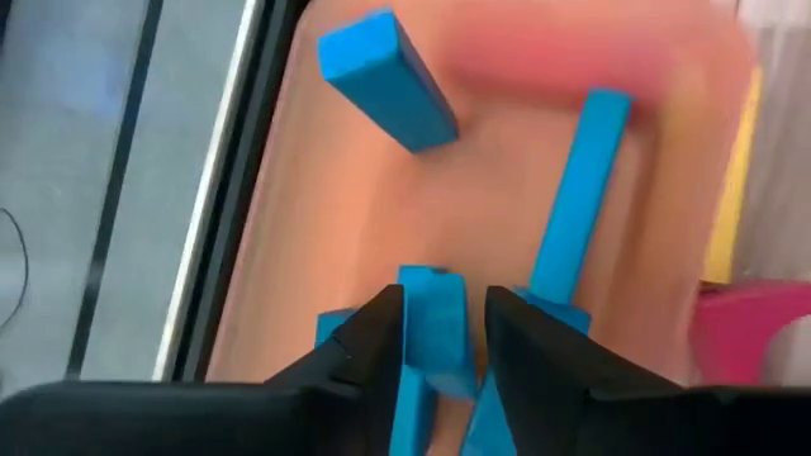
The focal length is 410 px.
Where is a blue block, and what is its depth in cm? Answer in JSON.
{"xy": [603, 115], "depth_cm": 13.2}
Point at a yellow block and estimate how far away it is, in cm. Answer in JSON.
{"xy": [725, 229], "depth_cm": 13.4}
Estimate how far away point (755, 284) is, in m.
0.129
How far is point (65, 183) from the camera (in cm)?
160.5
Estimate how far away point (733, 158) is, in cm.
13.8
